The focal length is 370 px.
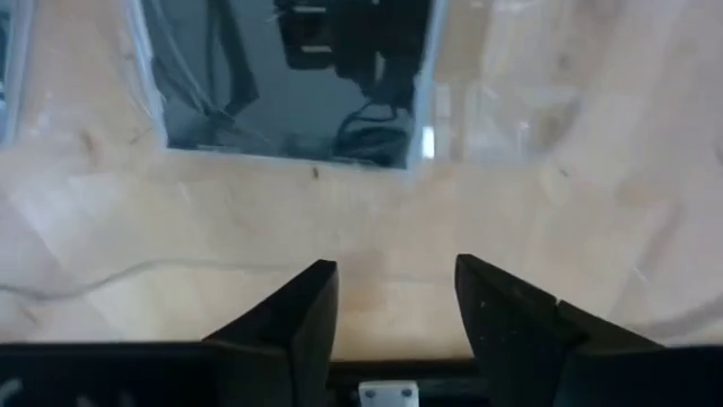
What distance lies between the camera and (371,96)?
18.7cm

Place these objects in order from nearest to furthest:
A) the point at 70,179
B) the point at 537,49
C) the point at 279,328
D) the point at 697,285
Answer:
the point at 279,328 < the point at 537,49 < the point at 70,179 < the point at 697,285

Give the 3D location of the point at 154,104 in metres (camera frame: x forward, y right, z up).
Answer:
(0.198, -0.113, 0.055)

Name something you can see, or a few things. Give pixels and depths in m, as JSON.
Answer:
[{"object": "dark tray", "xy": [295, 79], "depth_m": 0.182}]

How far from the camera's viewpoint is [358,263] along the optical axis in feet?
0.875

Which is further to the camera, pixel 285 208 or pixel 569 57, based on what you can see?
pixel 285 208

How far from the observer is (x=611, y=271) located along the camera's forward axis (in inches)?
10.47

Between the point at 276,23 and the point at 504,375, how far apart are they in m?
0.164

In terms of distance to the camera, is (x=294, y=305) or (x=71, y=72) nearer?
(x=294, y=305)

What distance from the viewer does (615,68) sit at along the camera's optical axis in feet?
0.590

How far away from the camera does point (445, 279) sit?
0.275 meters

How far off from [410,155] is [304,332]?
157 millimetres

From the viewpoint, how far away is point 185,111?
19.5 centimetres

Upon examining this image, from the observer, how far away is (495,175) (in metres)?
0.220

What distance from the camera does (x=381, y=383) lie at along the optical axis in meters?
0.325

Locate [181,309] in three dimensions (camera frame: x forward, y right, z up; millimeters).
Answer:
(302, -151, -85)

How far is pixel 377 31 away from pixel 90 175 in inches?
7.65

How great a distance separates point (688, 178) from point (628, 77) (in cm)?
8.3
